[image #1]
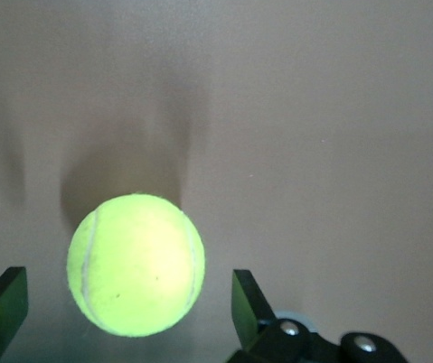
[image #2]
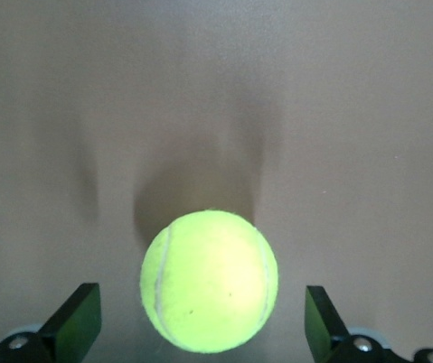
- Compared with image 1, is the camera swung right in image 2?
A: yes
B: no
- B
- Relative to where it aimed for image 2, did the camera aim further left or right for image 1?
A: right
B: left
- A
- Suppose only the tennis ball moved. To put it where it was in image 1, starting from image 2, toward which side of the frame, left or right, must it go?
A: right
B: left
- B
